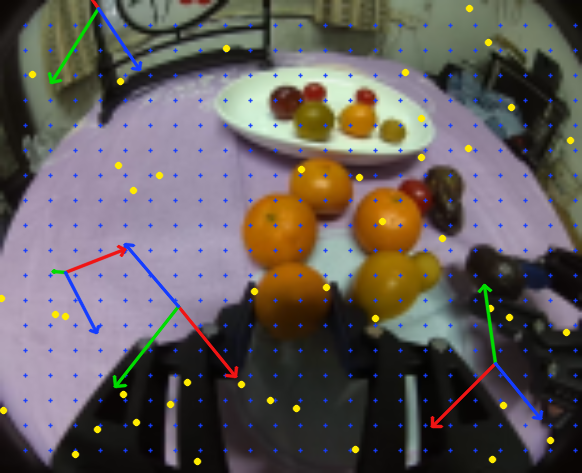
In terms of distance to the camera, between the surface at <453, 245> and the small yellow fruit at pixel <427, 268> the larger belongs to the surface at <453, 245>.
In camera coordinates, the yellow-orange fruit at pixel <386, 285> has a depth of 3.9 in.
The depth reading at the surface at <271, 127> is 8.6 in.
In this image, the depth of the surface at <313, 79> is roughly 11.5 in.
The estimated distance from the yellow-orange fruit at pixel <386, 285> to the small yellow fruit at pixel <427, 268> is 1.6 in.
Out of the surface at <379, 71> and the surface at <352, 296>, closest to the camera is the surface at <352, 296>.
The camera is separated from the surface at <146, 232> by 5.7 in.
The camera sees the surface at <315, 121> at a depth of 7.2 in.
